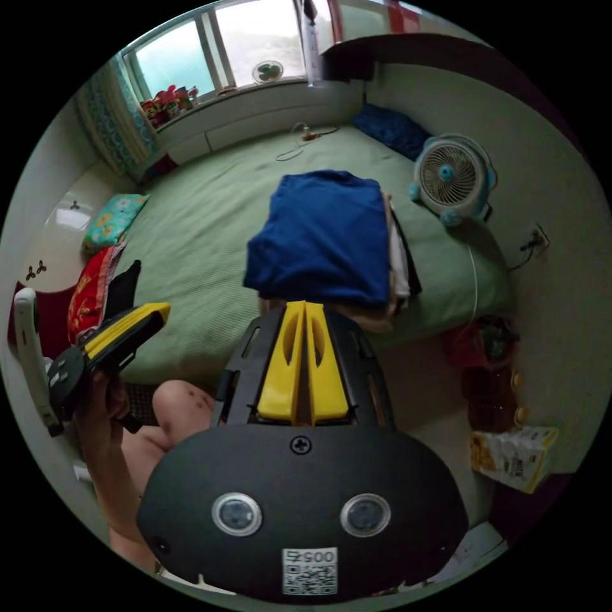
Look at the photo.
* **point (333, 213) distance from lens:** 346 mm
* **foreground pick, point (193, 289) vs point (438, 276):** point (438, 276)
* **more remote of point (408, 201) and point (295, 233):** point (408, 201)
* **depth of point (178, 335):** 466 mm
